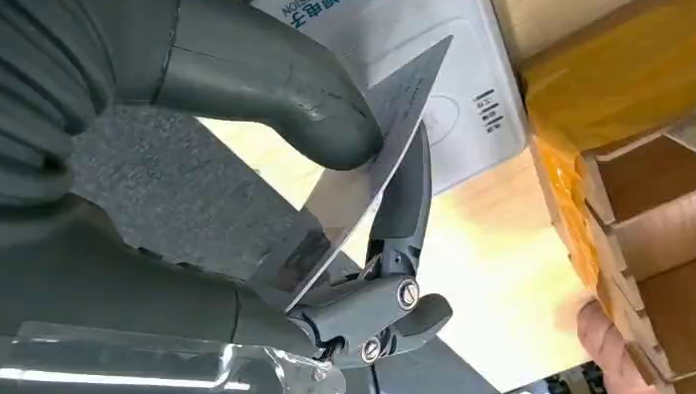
Where along the depth axis is the spot at [663, 48], counting from the camera? I need it in m. 0.161 m.
Tell me how far into the scene the spot at [500, 197] sits, measured from the camera. I need it in m. 0.276 m.
How far into the scene is the spot at [462, 325], counting from the camera? I need it in m. 0.403 m.
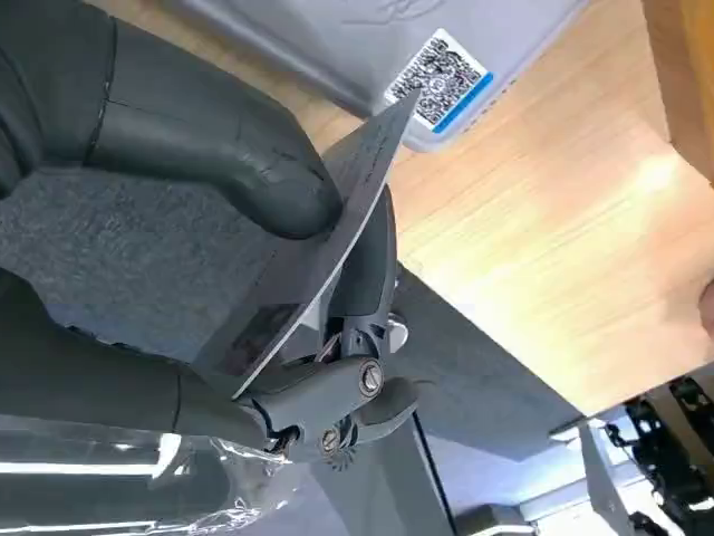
Where along the depth axis is the spot at [428, 342], counting from the camera? I need it in m. 1.897 m.
Tell me how far into the scene the spot at [710, 265] sits, measured from the camera. I need it in m. 0.338 m.
How far into the scene is the spot at [677, 194], counting from the camera? I need it in m. 0.266 m.
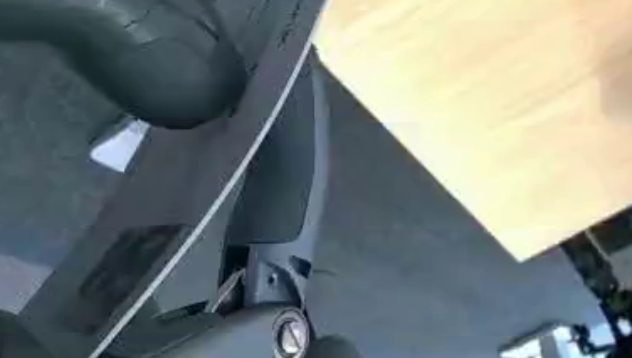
Where along the depth axis is the spot at [523, 222], counting from the camera? I need it in m. 0.557 m.
Tell me how far into the scene the spot at [577, 81] sits, measured from the camera. I need it in m. 0.423 m.
How far into the scene is the table at [447, 5], counting from the camera? I need it in m. 0.336 m.
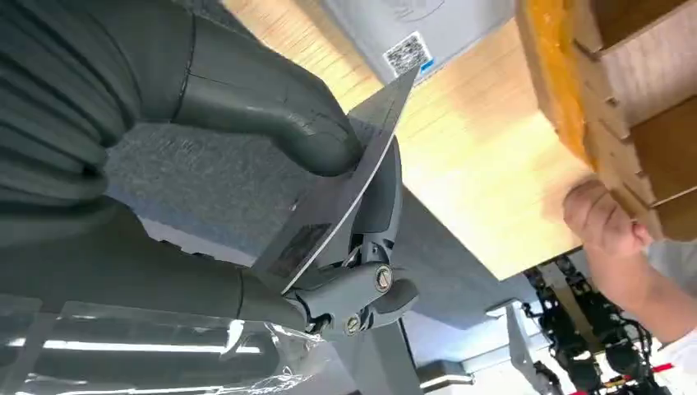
Where along the depth axis is the spot at [575, 304], counting from the camera? I need it in m. 1.800 m.
Tell me how far into the scene the spot at [427, 192] sits, measured from the camera. I need it in m. 0.358 m.
How far into the scene is the spot at [186, 169], counting from the camera? I need it in m. 1.226 m.
